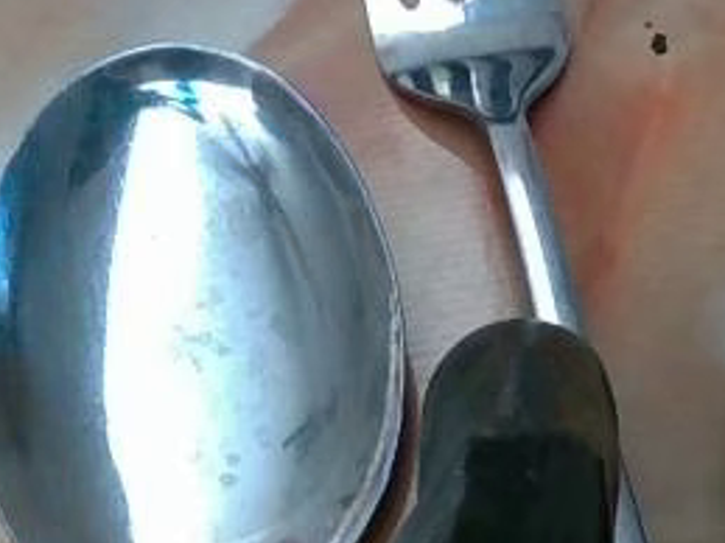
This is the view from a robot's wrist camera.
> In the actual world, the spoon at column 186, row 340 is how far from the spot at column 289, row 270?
Approximately 12 millimetres
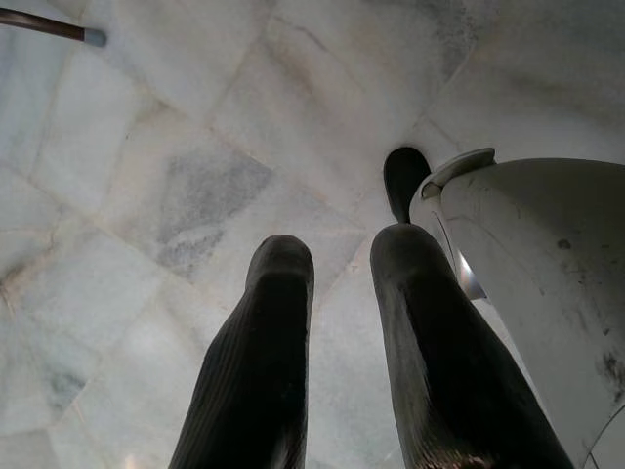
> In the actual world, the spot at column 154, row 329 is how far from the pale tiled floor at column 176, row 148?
Approximately 332 millimetres
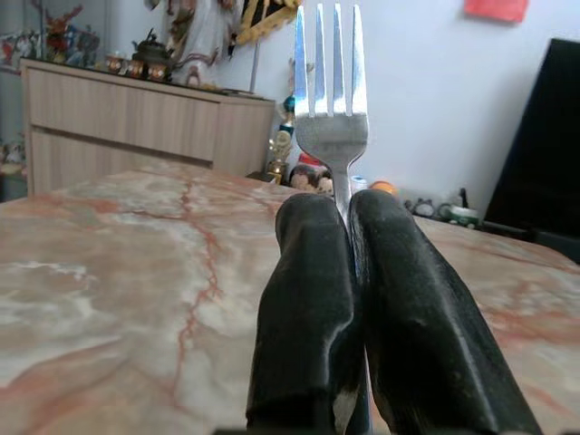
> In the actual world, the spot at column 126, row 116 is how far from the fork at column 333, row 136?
Approximately 955 millimetres
